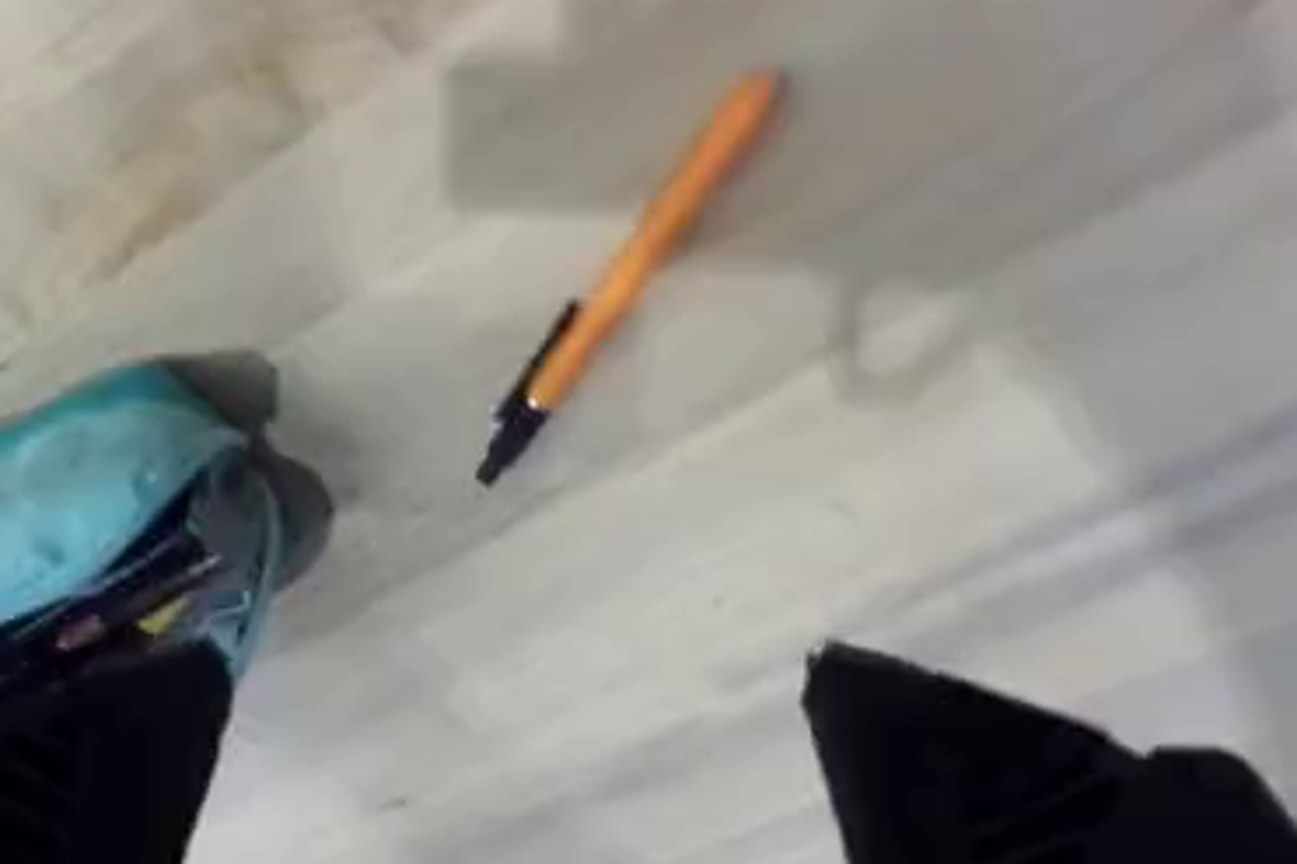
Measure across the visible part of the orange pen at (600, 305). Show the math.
True size: about 14.4 cm
Endpoints: (479, 472), (771, 70)
Size in pixels = sqrt((771 - 479)^2 + (472 - 70)^2) = 497 px
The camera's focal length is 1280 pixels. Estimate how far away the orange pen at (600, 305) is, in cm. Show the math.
Depth = focal length * true size / size in pixels = 1280 * 14.4 / 497 = 37.1 cm
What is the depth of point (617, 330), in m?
0.38
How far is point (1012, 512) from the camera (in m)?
0.39
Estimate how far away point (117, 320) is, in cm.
40.8
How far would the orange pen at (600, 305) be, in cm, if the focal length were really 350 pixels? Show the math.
Depth = focal length * true size / size in pixels = 350 * 14.4 / 497 = 10.1 cm
